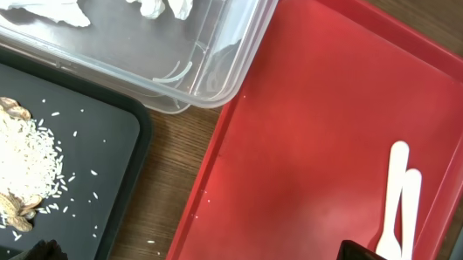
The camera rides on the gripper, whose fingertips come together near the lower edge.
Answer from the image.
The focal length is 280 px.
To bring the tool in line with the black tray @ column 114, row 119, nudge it left.
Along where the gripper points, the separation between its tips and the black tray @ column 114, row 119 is 17 cm.
